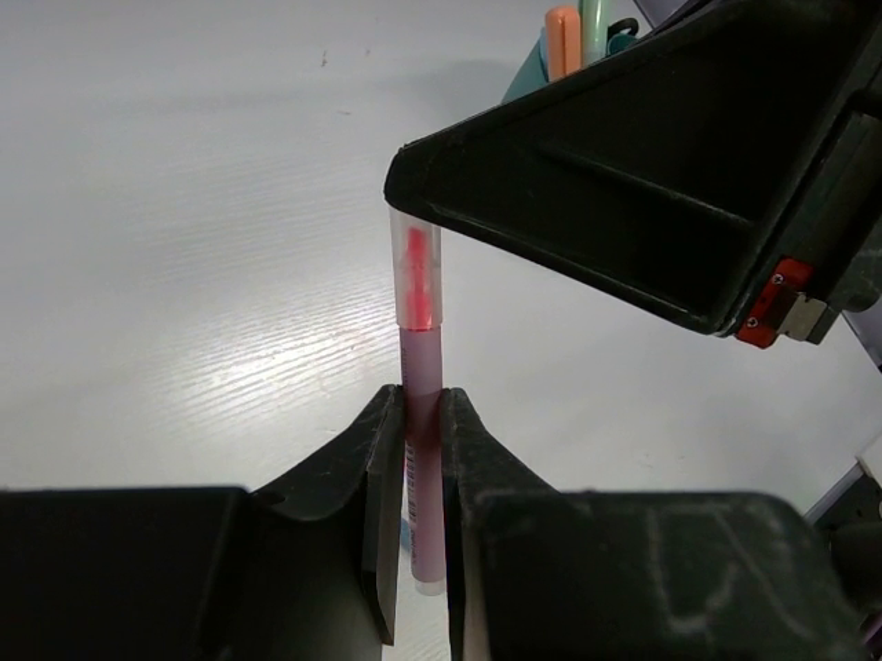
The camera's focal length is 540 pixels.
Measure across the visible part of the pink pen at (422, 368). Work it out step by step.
True size ≈ 10.0 cm
Opposite edges: (414, 218), (436, 593)
Apparent size = √((436 − 414)² + (593 − 218)²) = 376 px
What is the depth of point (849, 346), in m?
0.579
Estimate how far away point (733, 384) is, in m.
0.480
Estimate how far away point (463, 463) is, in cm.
9.1
